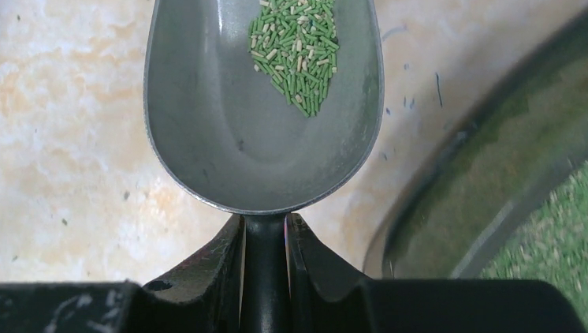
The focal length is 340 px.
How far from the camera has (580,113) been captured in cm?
14.0

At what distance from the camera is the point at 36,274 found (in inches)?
12.42

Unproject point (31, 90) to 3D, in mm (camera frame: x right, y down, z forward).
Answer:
(-251, -73, 312)

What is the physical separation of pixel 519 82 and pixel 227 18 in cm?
15.7

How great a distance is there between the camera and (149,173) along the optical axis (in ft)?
0.966

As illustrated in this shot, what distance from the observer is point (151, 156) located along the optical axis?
294 millimetres

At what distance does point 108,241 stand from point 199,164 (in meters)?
0.232

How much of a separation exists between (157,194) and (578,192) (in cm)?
31.5

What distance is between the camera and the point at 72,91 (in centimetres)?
30.5

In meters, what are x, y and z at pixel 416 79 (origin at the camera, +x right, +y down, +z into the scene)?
(0.091, -0.065, 0.259)

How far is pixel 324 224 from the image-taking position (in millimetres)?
272

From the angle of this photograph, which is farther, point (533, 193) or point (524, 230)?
point (524, 230)

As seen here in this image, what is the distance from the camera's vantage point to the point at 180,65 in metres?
0.131

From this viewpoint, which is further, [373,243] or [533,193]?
[373,243]

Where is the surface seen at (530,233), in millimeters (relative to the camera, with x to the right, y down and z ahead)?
(166, 47, 243)

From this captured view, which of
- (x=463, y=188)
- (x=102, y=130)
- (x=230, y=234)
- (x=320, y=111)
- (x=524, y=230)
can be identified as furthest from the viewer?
(x=102, y=130)

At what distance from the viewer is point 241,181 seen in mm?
130

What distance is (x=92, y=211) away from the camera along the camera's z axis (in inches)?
11.97

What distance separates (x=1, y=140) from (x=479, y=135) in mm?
410

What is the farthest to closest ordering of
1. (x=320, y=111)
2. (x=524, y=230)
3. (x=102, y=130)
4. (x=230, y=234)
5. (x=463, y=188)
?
(x=102, y=130), (x=524, y=230), (x=463, y=188), (x=320, y=111), (x=230, y=234)

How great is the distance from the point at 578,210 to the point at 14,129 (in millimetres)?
473

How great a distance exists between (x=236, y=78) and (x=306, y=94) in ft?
0.098

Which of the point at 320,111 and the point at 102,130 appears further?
the point at 102,130
